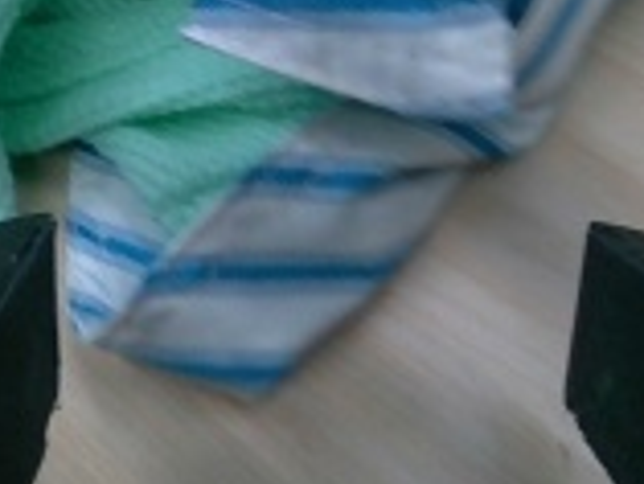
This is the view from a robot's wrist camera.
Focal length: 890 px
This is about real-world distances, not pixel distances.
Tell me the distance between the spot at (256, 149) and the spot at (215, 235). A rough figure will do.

They're about 17 mm apart.

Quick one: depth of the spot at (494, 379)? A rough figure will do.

Estimated at 128 mm.

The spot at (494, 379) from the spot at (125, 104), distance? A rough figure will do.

About 69 mm apart.

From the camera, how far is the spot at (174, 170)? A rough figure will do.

The camera is 133 mm from the spot at (174, 170).

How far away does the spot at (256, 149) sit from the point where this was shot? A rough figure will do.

Maybe 131 mm.

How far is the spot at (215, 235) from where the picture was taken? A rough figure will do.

Approximately 121 mm.

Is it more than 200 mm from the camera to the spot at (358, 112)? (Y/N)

N

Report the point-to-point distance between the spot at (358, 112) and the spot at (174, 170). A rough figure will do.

I'd say 29 mm.

